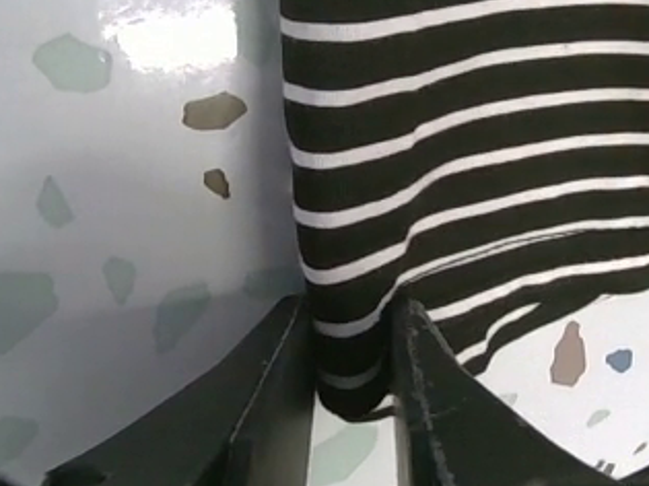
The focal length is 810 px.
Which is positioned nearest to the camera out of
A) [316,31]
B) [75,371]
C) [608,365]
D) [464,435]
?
[464,435]

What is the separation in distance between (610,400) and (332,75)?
0.472 feet

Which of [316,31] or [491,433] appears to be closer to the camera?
[491,433]

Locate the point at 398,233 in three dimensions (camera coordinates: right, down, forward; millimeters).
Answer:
(13, -2, 140)

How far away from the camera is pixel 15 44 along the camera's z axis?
0.111 meters

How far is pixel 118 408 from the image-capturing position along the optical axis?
145mm

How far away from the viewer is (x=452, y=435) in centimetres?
8.5

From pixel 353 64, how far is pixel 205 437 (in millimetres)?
61

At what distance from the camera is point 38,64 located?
11.4cm

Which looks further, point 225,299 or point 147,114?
point 225,299

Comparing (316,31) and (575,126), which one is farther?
(575,126)

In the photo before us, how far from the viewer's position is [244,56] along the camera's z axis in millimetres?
127

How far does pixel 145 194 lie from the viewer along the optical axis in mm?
130

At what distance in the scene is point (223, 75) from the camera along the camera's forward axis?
12.7cm

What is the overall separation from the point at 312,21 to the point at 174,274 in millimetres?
49

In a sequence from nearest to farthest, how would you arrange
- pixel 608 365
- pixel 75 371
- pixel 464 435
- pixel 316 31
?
pixel 464 435
pixel 316 31
pixel 75 371
pixel 608 365

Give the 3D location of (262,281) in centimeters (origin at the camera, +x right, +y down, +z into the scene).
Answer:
(-1.1, 0.7, 14.7)

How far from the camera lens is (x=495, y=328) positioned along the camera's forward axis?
0.172 metres

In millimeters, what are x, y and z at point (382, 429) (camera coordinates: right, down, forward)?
(6, 20, 87)

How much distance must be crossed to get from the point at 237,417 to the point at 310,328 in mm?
34

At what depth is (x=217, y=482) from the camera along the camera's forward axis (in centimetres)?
7.2

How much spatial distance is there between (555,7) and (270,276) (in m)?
0.072

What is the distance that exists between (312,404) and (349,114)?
0.048 meters
